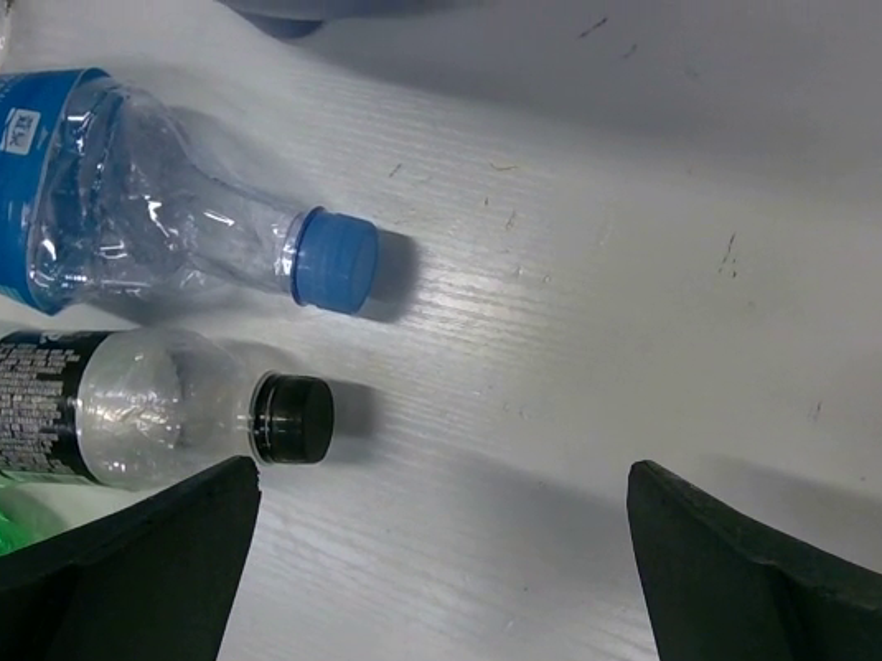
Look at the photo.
If the black cap seen at (290, 404) is tapped gently on its right side as the camera sees it, so it shifts a bit, are the blue-labelled bottle seen at (66, 196) and the black cap seen at (290, 404) further apart or closer together afterwards? -> closer together
If the black cap seen at (290, 404) and the blue-labelled bottle seen at (66, 196) swapped places, which one would move rightward in the picture, the blue-labelled bottle seen at (66, 196) or the black cap seen at (290, 404)? -> the blue-labelled bottle
